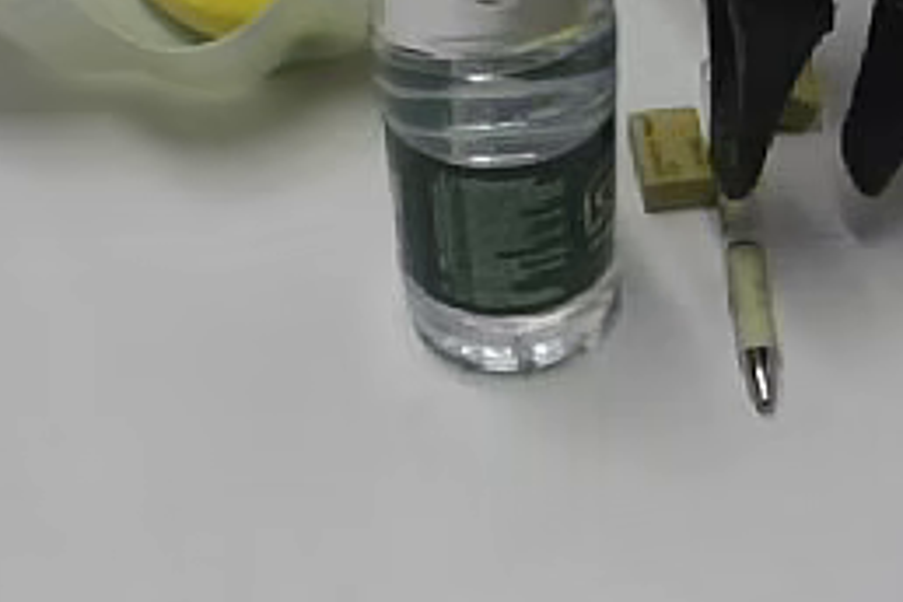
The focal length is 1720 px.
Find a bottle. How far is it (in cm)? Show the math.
Pixel: (488, 19)
Opposite edges: (372, 41), (614, 38)
Apparent size = √((614 − 372)² + (41 − 38)²) = 242 px
True size ≈ 5.5 cm
Depth = focal length × true size / apparent size = 1720 × 5.5 / 242 = 39.1 cm
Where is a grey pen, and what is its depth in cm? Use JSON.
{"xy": [747, 257], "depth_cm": 48.2}
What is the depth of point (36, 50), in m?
0.504
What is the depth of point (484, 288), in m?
0.429
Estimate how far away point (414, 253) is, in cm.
43.3
